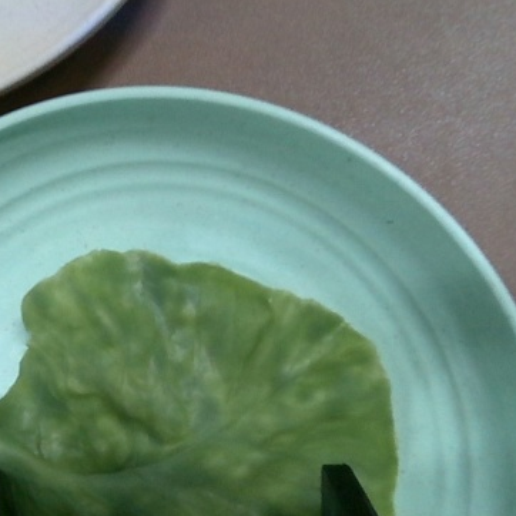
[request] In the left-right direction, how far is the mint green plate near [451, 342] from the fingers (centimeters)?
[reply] Around 7.6 centimeters right.
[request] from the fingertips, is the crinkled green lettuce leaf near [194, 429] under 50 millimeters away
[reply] yes
